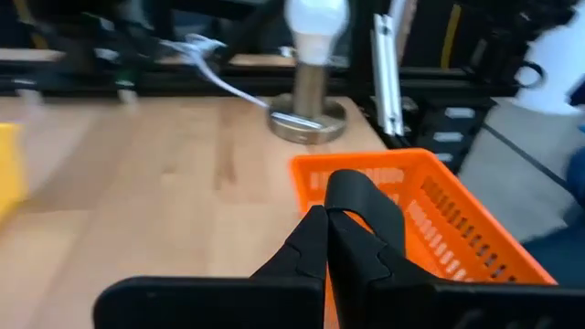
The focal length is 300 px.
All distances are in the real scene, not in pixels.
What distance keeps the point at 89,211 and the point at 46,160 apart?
9.3 cm

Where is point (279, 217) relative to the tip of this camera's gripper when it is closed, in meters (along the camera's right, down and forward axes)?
(-0.023, 0.022, 0.128)

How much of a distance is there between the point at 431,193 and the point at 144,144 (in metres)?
0.272

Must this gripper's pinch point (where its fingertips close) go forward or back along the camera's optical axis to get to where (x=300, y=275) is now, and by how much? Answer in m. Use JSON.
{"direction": "back", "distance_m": 0.050}

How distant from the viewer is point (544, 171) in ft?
5.543

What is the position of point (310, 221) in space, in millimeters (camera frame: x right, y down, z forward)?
(5, 17, 91)

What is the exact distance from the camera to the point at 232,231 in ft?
0.730

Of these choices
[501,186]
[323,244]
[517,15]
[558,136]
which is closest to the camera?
[323,244]

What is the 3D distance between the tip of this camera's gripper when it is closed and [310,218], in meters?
0.018

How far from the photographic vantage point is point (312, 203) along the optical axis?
0.730ft

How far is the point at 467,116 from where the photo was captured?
1.544 feet

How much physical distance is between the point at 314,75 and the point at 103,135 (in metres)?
0.231

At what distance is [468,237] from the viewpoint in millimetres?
190

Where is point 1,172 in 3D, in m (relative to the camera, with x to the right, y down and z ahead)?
(-0.211, 0.004, 0.210)

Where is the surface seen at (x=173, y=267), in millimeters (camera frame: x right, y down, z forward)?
(-81, 67, 195)

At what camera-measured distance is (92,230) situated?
0.699 ft

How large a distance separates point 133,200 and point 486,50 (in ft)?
1.707

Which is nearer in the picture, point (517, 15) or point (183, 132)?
point (183, 132)

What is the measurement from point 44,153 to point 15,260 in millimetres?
127

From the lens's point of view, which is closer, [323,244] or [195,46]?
[323,244]

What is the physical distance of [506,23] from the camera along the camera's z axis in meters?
0.422

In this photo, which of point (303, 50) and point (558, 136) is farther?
point (558, 136)

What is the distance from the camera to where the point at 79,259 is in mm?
194

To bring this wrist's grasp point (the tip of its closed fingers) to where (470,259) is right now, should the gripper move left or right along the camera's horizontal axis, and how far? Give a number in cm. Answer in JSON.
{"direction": "right", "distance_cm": 10.2}

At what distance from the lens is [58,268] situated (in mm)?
188

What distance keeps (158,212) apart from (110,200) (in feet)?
0.142

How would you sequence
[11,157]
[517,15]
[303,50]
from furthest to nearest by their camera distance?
[517,15] > [303,50] > [11,157]
